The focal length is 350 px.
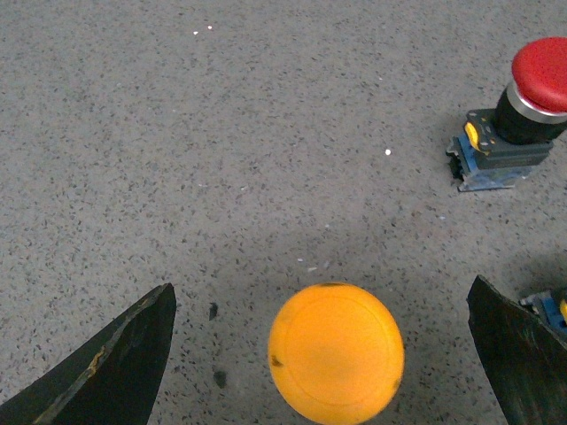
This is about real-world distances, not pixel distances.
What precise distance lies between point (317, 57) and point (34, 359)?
0.247 m

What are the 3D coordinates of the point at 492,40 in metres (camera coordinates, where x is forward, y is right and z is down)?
(0.252, 0.150, -0.128)

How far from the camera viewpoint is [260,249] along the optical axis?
0.190m

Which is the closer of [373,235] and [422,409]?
[422,409]

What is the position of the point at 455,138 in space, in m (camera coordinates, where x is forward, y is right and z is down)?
(0.196, 0.096, -0.044)

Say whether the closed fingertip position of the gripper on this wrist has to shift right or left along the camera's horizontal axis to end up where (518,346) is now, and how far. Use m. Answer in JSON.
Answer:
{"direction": "right", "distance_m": 0.044}

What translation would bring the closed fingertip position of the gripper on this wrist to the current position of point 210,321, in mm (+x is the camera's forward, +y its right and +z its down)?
(72, -45, 30)

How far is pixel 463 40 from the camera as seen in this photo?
253 millimetres

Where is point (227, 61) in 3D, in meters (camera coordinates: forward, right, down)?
(0.253, -0.040, -0.112)

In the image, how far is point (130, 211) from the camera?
20.3 cm

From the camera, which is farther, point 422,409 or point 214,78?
point 214,78

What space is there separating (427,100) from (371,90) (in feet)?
0.120

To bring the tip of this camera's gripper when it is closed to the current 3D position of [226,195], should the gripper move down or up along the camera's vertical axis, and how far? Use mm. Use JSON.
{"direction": "up", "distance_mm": 34}

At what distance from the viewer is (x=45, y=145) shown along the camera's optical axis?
0.226 metres

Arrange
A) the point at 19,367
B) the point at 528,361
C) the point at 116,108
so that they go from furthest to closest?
the point at 116,108, the point at 19,367, the point at 528,361

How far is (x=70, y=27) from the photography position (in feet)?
0.910

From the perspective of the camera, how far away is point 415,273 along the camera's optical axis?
181 millimetres

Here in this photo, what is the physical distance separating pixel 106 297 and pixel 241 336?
74 mm

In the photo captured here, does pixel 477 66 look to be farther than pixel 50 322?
Yes

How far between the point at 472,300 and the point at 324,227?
10.3 cm

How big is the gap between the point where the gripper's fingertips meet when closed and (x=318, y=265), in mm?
84

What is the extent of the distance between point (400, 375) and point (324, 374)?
0.067ft

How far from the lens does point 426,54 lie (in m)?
0.249

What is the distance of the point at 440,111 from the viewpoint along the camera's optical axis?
0.225 m

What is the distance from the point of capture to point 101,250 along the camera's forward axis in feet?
0.633

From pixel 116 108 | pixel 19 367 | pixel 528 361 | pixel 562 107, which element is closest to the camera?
pixel 528 361

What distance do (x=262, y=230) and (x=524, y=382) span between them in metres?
0.136
